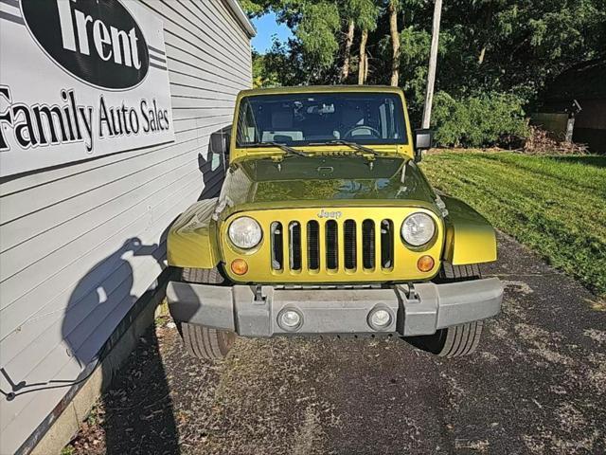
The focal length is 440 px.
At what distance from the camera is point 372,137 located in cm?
393

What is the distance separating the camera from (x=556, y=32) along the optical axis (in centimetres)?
1658

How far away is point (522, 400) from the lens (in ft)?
9.23

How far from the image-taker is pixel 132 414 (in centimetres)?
274

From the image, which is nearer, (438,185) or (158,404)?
(158,404)

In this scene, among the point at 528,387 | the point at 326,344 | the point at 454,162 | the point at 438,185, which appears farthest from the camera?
the point at 454,162

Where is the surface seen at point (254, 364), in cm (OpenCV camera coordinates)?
(-36, 102, 324)

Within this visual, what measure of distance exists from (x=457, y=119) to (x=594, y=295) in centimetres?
1479

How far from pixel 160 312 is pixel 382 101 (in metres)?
2.86

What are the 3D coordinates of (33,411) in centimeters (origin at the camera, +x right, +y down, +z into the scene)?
(-142, 97, 229)

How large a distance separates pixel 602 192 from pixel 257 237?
8.74 metres

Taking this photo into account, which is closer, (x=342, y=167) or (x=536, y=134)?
(x=342, y=167)

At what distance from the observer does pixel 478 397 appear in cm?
285

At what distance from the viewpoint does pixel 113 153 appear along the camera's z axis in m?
3.33

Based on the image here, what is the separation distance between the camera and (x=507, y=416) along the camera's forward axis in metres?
2.68

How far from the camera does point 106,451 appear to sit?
2.45m

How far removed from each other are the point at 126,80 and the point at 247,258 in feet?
6.67

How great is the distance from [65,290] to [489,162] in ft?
45.4

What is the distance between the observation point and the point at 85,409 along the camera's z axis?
274 cm

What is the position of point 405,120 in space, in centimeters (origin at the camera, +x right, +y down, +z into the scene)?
(94, -97, 399)

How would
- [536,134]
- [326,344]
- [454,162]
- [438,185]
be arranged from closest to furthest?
[326,344] < [438,185] < [454,162] < [536,134]

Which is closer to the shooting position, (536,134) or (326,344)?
(326,344)

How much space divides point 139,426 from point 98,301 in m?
0.93
